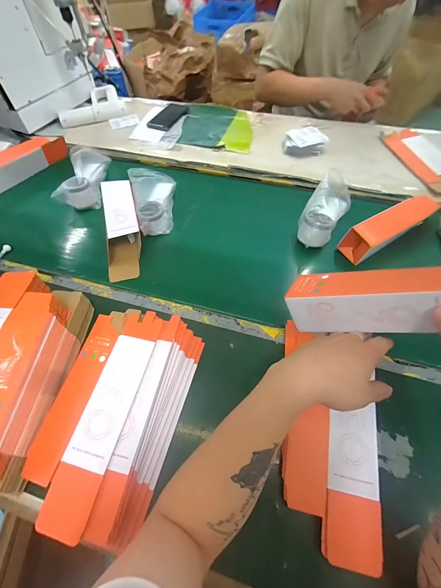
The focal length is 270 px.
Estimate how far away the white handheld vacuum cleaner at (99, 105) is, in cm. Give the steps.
Endpoints: (61, 125), (123, 100)
Physical span ≈ 22.1 cm
Apparent span = √((123 - 61)² + (125 - 100)²) = 67 px
Distance from the camera = focal length · physical span / apparent span = 270 · 22.1 / 67 = 89.1 cm
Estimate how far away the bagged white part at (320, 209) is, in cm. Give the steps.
Endpoints: (344, 180), (302, 245)
Physical span ≈ 16.3 cm
Apparent span = √((344 - 302)² + (245 - 180)²) = 77 px
Distance from the camera = focal length · physical span / apparent span = 270 · 16.3 / 77 = 57.2 cm
